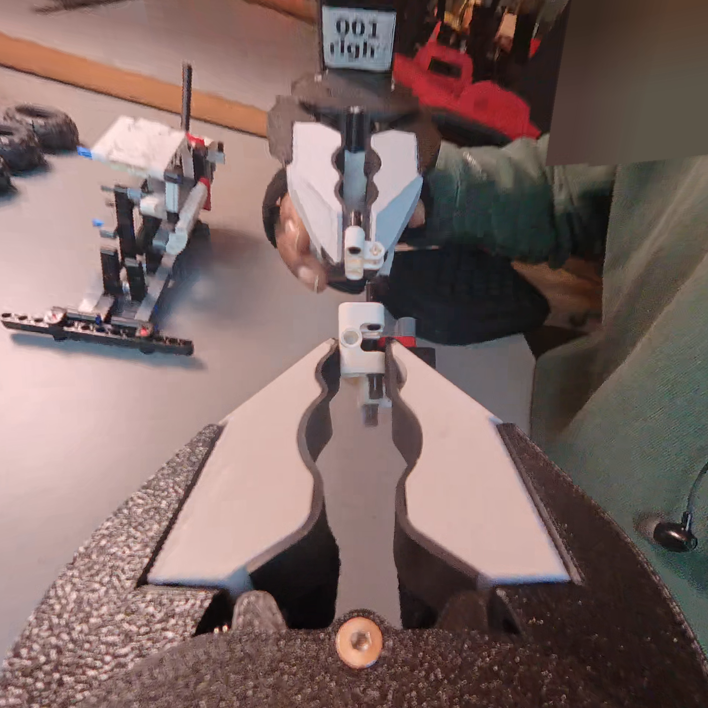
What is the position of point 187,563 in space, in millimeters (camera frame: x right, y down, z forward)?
(-27, 34, 64)

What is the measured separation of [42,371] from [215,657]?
0.797 ft

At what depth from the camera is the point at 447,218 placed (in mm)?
346

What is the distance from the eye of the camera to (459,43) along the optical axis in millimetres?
4178

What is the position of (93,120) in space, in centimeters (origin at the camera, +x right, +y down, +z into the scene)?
(-29.6, -26.2, 49.9)

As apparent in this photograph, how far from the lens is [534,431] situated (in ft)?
0.931

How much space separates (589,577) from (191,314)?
288 mm

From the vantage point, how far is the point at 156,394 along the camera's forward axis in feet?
0.779

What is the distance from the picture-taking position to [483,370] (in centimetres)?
32.6

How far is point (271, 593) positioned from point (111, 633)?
2.2cm

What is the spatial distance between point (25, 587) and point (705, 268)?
1.087 ft

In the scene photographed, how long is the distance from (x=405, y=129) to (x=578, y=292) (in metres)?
2.312

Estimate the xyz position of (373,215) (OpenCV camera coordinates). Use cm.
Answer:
(0.9, -5.7, 17.5)

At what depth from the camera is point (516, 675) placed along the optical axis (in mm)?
45

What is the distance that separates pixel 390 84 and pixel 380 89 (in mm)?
11

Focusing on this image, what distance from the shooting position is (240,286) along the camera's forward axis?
0.334m

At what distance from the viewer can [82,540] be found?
17.1cm

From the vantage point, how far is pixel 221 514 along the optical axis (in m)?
0.073

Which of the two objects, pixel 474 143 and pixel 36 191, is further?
pixel 474 143
